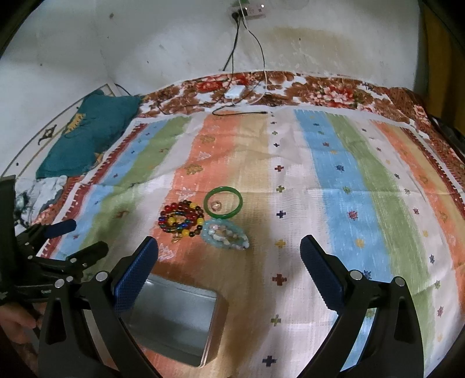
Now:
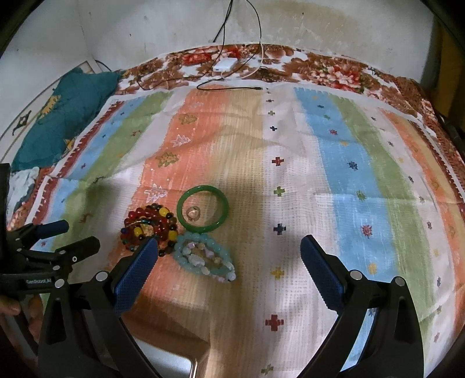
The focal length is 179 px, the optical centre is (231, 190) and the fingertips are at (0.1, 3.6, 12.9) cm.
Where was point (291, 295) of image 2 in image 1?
[292, 259]
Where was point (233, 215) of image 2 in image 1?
[246, 206]
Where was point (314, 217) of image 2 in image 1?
[307, 205]
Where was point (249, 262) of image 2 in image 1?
[259, 236]
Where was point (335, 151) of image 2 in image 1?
[326, 158]
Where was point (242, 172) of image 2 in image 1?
[252, 177]
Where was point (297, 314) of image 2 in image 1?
[297, 273]
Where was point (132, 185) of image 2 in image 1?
[165, 189]
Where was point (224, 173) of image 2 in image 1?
[238, 178]
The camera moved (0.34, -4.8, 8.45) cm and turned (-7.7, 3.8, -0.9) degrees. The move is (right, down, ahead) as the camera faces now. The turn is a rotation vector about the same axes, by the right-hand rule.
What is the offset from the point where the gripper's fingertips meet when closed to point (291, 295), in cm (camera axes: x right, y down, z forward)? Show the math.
In image 1: (292, 259)
Lens distortion: too large to triangulate
Depth: about 16.6 cm
Right of the camera: about 6.6 cm
Down from the camera: about 11.7 cm
Offset = (right, down, depth) - fingertips = (6.6, 11.7, 16.6) - (0.1, 3.6, 12.9) = (6.5, 8.1, 3.7) cm
If I closed now, would that point be between the fingertips? no
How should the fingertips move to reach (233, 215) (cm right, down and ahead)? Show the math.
In image 1: (246, 206)
Lens distortion: small
Without the rotation = (246, 206) rotated by (7.7, -3.8, 0.9) degrees = (234, 182)
Disparity in y = 182 - 215 = -33 px
Pixels from centre = 182 - 190 = -8 px
Depth = (focal length * move down - pixels from centre * move ahead) / disparity = (179 * (-4.8) - (-8) * 8.45) / (-33) = (-859.2 - (-67.6)) / (-33) = -791.6 / (-33) = 24.0 cm
Right of the camera = (x - centre x) * depth / focal length = (233 - 231) * 24.0 / 179 = 0.3 cm
Down from the camera = (y - centre y) * depth / focal length = (215 - 190) * 24.0 / 179 = 3.4 cm
Offset = (right, down, depth) - fingertips = (0.3, 3.4, 24.0) - (0.1, 3.6, 12.9) = (0.2, -0.2, 11.1) cm
If I closed now, would that point be between the fingertips? no
